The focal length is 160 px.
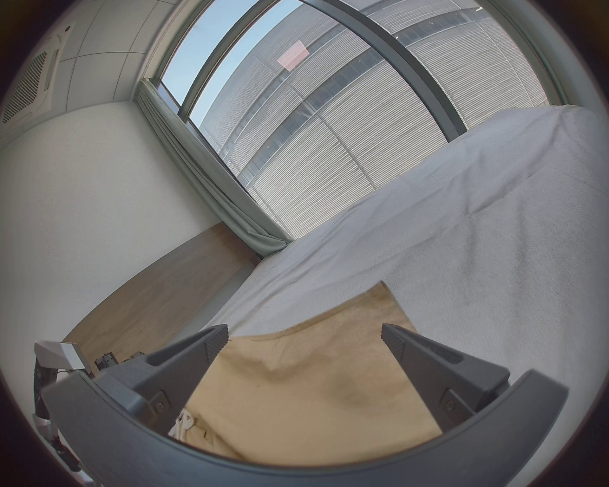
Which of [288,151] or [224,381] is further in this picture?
[288,151]

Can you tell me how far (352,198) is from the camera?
1.039 m

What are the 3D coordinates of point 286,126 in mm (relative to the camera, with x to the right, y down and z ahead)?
(-114, -794, 960)

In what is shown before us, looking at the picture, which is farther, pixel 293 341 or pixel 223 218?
pixel 223 218

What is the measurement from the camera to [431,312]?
5.72 inches

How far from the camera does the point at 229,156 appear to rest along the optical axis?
1242 millimetres

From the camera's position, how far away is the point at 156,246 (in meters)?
0.833

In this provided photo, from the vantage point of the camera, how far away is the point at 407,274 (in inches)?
8.64

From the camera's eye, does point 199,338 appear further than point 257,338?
No

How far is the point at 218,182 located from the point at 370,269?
1.196 meters

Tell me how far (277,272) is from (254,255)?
652 millimetres

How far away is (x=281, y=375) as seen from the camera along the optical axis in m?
0.191

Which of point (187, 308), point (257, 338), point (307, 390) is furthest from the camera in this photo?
point (187, 308)

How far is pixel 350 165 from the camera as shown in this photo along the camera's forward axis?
0.943 metres

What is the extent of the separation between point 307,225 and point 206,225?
2.625 feet

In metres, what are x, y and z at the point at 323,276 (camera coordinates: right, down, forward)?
(0.052, 0.083, 0.411)

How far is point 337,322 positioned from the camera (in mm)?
225

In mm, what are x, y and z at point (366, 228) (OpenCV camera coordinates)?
(194, -48, 480)

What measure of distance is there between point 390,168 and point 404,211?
648mm

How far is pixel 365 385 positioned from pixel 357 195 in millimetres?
1043

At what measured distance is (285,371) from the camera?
193 millimetres

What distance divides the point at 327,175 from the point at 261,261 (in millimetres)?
811

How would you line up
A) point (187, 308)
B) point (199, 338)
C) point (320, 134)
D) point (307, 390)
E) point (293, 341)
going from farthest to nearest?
1. point (320, 134)
2. point (187, 308)
3. point (293, 341)
4. point (307, 390)
5. point (199, 338)
